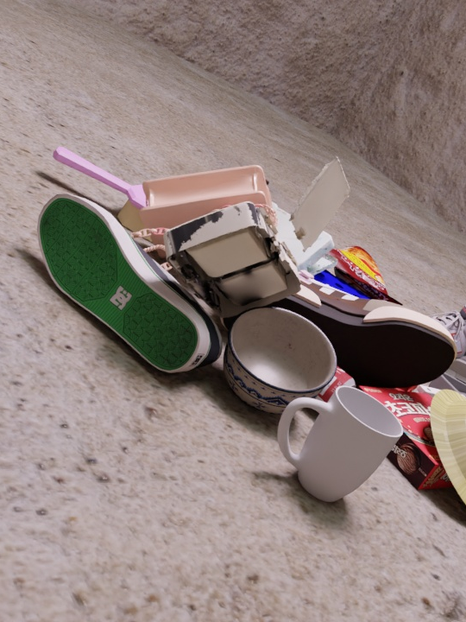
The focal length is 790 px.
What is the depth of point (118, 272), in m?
0.751
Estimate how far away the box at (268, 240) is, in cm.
77.7
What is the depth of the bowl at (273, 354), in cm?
80.9
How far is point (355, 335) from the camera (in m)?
0.915
